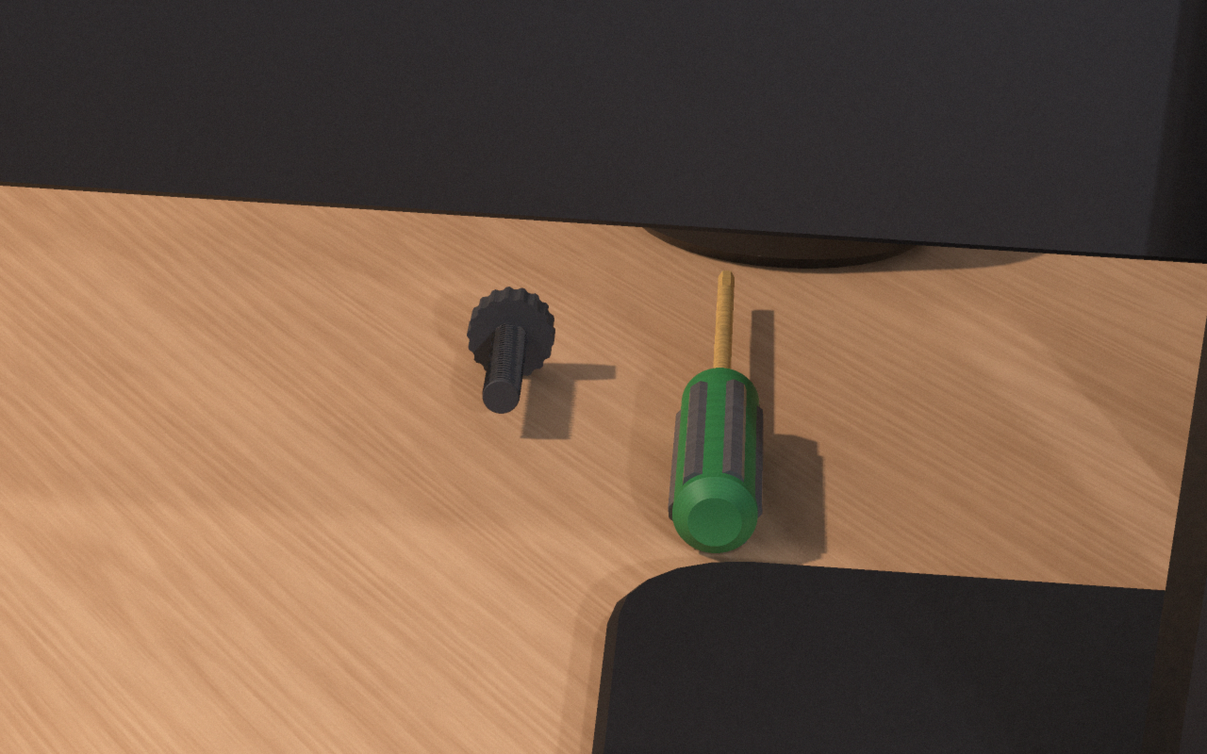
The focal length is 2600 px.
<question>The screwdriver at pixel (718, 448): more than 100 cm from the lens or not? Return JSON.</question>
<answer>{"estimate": false}</answer>
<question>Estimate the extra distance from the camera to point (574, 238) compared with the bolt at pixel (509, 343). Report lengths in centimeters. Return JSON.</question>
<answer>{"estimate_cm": 9.8}</answer>
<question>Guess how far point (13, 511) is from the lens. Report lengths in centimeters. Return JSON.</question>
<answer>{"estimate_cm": 50.5}</answer>
